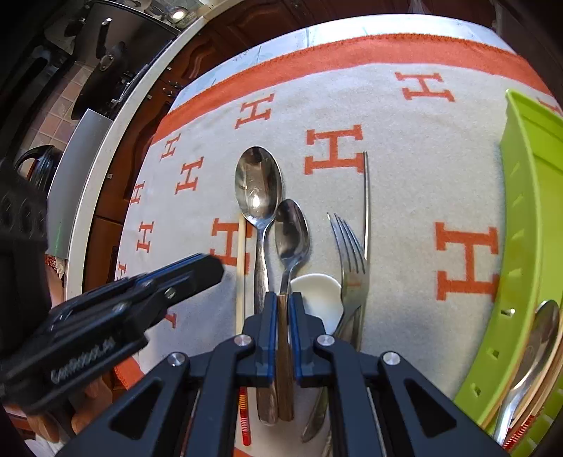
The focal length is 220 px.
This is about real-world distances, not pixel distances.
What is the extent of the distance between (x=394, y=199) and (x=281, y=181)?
86 millimetres

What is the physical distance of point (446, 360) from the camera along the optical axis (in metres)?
0.082

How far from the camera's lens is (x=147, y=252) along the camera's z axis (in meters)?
0.251

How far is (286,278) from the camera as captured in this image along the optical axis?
0.436ft

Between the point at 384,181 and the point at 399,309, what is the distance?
0.080m

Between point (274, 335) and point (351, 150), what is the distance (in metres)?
0.130

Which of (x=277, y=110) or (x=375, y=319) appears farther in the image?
(x=277, y=110)

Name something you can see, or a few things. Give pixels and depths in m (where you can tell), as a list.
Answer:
- small spoon (291, 229): 0.139 m
- tray (528, 218)
- big spoon (259, 183): 0.156 m
- fork (350, 253): 0.120 m

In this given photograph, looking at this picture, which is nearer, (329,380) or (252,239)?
(329,380)

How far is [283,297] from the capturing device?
4.68 inches

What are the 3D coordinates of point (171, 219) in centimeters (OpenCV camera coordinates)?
(-13.3, -2.7, 23.3)

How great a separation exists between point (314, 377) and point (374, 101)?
0.191 meters

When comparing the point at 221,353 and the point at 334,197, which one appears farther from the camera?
the point at 334,197

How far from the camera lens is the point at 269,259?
152 mm

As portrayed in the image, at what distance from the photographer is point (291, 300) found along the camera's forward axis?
11.2 cm

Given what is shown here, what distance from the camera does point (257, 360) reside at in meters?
0.071

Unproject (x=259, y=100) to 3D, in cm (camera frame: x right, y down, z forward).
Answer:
(-2.6, -16.2, 20.5)

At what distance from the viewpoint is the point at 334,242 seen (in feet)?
0.436
